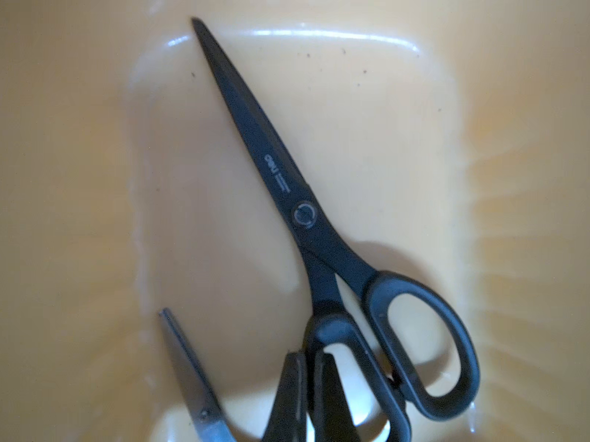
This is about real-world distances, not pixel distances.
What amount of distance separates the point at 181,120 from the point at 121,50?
30 millimetres

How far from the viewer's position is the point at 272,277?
10.6 cm

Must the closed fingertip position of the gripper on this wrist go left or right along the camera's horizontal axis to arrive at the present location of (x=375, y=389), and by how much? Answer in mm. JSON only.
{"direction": "right", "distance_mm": 30}

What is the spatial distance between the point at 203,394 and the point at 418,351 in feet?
0.322

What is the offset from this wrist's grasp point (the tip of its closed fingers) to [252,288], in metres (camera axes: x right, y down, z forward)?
(-0.022, -0.025, 0.010)

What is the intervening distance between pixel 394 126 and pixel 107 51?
0.380ft

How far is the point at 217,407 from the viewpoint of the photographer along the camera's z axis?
4.00 inches

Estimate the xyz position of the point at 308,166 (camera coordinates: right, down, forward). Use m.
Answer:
(0.006, -0.022, 0.107)

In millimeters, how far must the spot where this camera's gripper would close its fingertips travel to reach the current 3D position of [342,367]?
24

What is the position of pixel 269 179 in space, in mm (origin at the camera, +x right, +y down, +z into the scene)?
(-10, -16, 103)

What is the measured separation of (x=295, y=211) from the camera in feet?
0.340

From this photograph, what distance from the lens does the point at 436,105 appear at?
11.3cm

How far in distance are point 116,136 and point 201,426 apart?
112 mm

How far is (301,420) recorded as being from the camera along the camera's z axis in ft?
0.223

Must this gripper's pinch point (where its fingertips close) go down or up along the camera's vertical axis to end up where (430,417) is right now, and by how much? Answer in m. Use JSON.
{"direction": "down", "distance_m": 0.030}

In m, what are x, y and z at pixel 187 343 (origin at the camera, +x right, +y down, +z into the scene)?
(-0.043, 0.046, 0.102)

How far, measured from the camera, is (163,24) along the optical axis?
0.101 meters

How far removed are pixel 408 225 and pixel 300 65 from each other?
0.082m

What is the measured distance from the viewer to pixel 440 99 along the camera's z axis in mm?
114

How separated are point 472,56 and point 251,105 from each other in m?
0.096

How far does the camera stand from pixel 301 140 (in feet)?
0.350

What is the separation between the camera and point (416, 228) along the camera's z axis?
11.3 centimetres
